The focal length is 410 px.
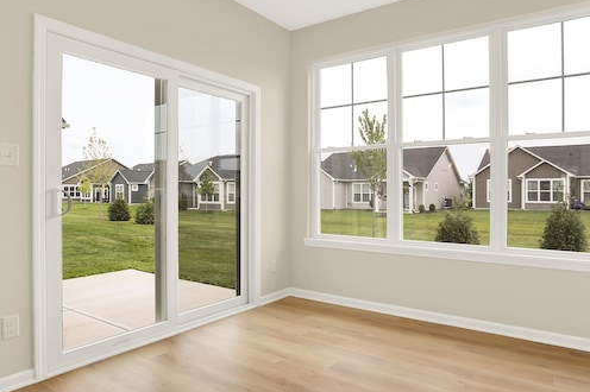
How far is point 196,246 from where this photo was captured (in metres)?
3.62

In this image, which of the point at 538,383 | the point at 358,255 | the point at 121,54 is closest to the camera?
the point at 538,383

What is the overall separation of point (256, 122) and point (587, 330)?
129 inches

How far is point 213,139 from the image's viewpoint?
3765 mm

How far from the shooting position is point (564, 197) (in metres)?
3.13

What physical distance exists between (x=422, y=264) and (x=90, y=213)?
2.76 meters

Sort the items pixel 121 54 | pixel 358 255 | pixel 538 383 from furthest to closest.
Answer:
1. pixel 358 255
2. pixel 121 54
3. pixel 538 383

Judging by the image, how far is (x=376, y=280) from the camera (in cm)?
397

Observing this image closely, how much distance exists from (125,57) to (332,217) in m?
2.49

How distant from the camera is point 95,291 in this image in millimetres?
2902

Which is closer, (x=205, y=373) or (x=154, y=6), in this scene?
(x=205, y=373)

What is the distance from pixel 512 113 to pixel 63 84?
11.0 feet

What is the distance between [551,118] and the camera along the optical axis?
3.16 metres

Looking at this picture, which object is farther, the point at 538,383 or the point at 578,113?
the point at 578,113

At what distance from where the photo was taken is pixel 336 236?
4.34 meters

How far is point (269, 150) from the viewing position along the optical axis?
14.1ft

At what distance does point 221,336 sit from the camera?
10.7 ft

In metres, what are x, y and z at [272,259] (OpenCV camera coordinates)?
(-0.23, 0.68, 4.37)

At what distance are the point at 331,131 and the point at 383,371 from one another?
2.54 meters

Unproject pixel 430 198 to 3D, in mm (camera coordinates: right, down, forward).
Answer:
(1255, 26, 3748)

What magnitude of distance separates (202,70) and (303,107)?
4.30 ft

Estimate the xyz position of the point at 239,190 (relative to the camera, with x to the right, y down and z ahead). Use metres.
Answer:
(-0.55, -0.06, 4.06)

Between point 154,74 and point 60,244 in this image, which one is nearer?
point 60,244
